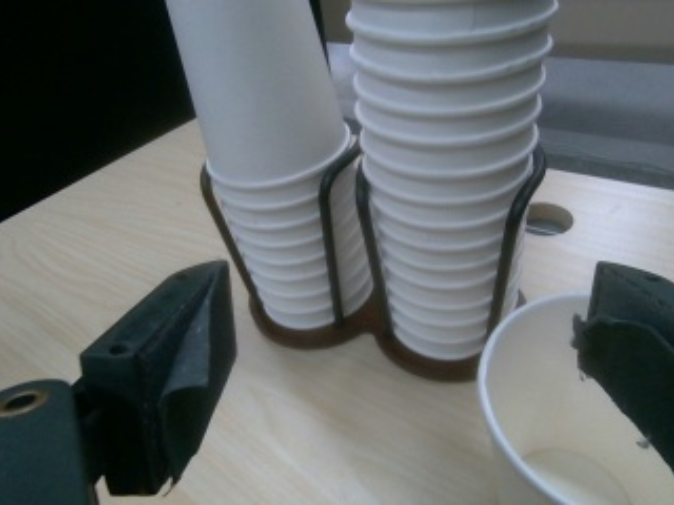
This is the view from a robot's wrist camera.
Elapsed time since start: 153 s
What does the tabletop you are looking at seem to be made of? It seems to be made of light-coloured wood or a wood-look laminate.
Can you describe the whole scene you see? Two stacks of white cups stand in a dark holder on a light wood-look table, and another white cup sits separately at the lower right. Dark gripper fingers show at the left and right edges. Behind the table there is a very dark area on the left and a grey surface on the right.
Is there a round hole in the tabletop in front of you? Yes, there is a round hole in the tabletop behind the stacks on the right.
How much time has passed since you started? 153 seconds have passed since the start.
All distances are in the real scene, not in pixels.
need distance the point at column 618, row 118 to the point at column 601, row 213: I'd say 60.1 inches.
